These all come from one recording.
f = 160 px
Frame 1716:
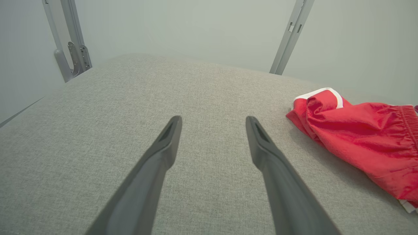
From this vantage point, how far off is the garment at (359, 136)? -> Depth: 22.7 cm.
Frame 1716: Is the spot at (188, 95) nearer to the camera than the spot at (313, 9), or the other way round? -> It's the spot at (188, 95).
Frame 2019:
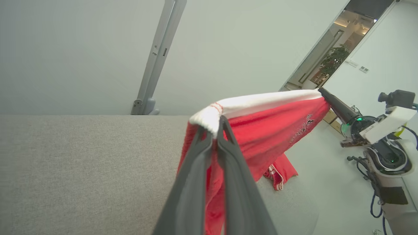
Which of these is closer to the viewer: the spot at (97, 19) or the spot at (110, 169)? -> It looks like the spot at (110, 169) is nearer.
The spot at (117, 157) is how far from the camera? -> Looks like 32.3 cm.
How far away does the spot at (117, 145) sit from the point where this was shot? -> It's roughly 34.3 cm from the lens.
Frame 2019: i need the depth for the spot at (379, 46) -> The spot at (379, 46) sits about 254.8 cm away.
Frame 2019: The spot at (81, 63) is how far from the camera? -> The depth is 44.7 cm.
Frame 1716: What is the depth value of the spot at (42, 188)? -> I'd say 15.4 cm.
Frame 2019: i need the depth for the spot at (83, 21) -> It's about 39.1 cm away.
